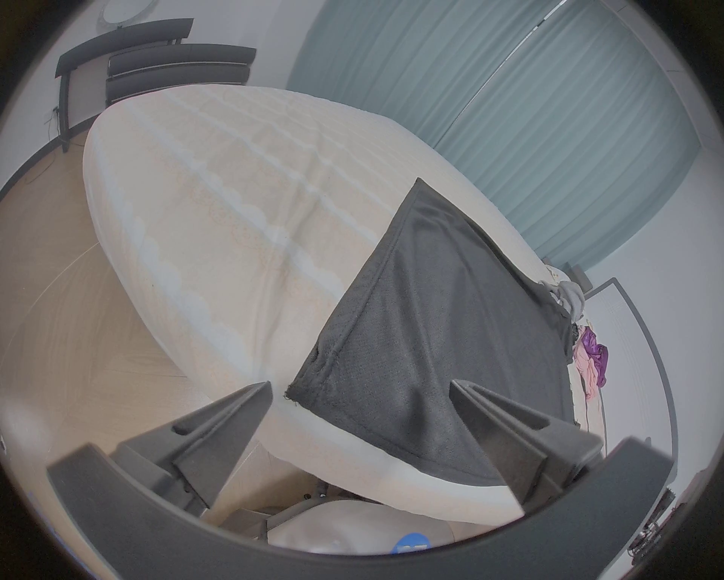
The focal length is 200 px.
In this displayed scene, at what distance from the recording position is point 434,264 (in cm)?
21.2

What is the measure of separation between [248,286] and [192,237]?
0.186 feet

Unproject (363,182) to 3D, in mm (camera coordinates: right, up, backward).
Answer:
(3, 151, -252)

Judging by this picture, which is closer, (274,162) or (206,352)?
(206,352)

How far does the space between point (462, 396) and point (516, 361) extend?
206 millimetres

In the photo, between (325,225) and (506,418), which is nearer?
(506,418)

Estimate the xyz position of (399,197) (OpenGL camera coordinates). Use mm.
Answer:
(57, 142, -280)

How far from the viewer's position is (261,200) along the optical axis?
14.8 cm

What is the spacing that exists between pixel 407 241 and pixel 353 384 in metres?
0.163

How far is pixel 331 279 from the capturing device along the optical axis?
14.4cm

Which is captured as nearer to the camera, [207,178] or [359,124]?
[207,178]

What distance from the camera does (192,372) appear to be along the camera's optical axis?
95 mm

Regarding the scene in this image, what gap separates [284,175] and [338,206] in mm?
67

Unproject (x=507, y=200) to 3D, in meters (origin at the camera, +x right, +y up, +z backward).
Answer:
(1.135, 0.697, -1.224)

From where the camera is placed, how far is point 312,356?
0.110 metres

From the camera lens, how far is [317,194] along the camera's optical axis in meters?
0.188

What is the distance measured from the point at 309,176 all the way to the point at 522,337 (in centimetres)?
37.1

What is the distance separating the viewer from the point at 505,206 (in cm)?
125.5

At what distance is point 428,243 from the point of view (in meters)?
0.233

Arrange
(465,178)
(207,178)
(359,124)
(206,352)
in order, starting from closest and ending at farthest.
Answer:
(206,352)
(207,178)
(359,124)
(465,178)

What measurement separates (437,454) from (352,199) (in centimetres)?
25.1

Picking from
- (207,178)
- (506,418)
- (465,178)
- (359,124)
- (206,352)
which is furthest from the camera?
(465,178)

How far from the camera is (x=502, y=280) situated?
308 millimetres
